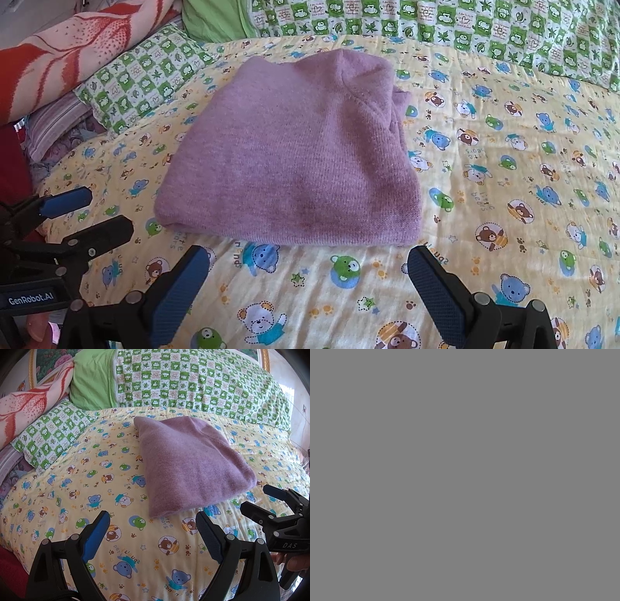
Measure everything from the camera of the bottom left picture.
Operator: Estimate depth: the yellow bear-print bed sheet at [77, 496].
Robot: 0.227 meters.
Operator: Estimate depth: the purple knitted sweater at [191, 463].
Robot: 0.189 meters.
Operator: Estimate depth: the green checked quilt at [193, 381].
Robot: 0.370 meters.
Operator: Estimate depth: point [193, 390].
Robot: 0.403 meters.
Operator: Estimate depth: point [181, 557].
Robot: 0.144 meters.
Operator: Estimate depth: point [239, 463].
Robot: 0.205 meters.
